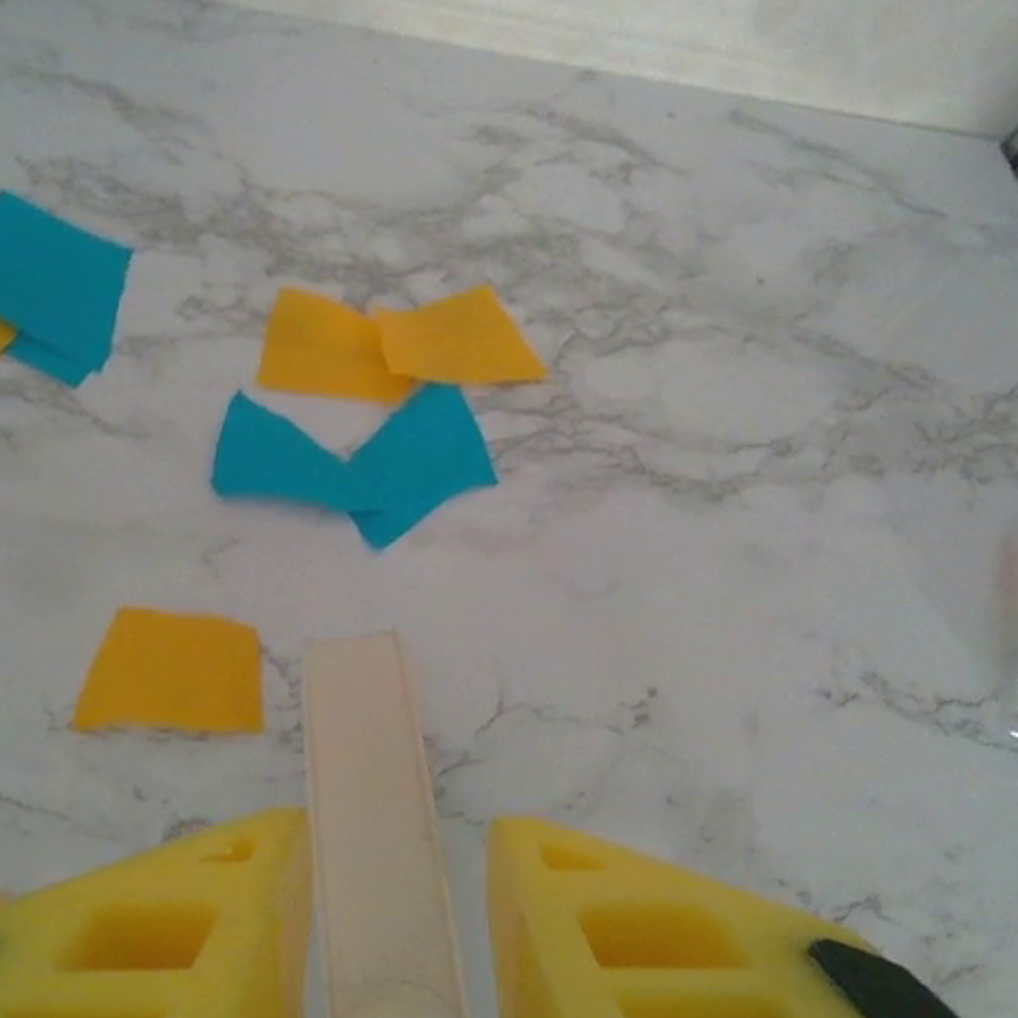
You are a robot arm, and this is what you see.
<question>Which is closer to where the photo was taken from, the teal scrap at (50, 282) or the single orange scrap at (169, 671)?</question>
<answer>the single orange scrap</answer>
<question>How long is the single orange scrap at (169, 671) from one end to the other in inches? A rough figure will do.</question>
<answer>about 2 inches</answer>
<question>Is the single orange scrap at (169, 671)'s width bigger than 0.64 inches? Return a boolean.</question>
<answer>true</answer>
<question>distance from camera to the cream handle in inches? A rough figure will do.</question>
<answer>about 4 inches</answer>
